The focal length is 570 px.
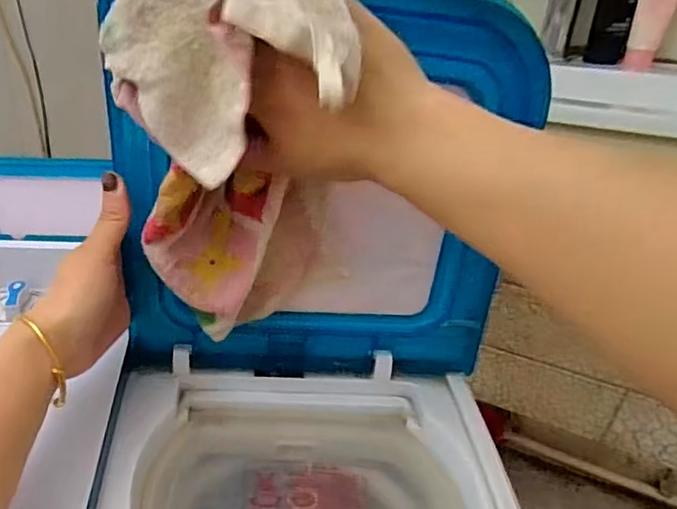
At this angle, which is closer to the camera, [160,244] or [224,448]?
[160,244]

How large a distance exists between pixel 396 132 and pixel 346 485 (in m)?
0.237

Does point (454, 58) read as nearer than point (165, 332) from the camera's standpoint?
Yes

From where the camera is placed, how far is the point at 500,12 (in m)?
0.367

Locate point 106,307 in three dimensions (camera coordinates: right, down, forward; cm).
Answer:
(-15.5, 3.5, 35.7)

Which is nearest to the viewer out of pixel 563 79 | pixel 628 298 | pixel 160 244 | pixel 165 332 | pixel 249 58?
pixel 628 298

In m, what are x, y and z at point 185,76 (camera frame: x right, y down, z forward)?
(-0.082, -0.093, 0.302)

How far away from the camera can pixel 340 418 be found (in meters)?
0.468

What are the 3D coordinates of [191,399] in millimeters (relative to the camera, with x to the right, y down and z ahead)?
(-118, 115, 431)

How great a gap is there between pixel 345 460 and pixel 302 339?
105mm

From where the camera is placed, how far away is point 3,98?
0.981 metres

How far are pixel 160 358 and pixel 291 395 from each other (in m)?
0.112

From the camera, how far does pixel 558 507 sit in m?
1.171

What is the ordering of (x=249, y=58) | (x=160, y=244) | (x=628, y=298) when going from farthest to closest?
(x=160, y=244) → (x=249, y=58) → (x=628, y=298)

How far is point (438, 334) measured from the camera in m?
0.459

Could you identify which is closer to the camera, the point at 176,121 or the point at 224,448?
the point at 176,121

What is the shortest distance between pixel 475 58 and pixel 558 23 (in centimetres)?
65.6

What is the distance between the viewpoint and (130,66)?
0.970 ft

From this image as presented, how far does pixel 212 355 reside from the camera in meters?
0.441

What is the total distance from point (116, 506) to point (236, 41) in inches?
10.96

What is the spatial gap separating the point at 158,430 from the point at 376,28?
0.967 ft

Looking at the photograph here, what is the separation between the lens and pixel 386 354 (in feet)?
1.506

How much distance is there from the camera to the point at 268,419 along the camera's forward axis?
0.459 meters
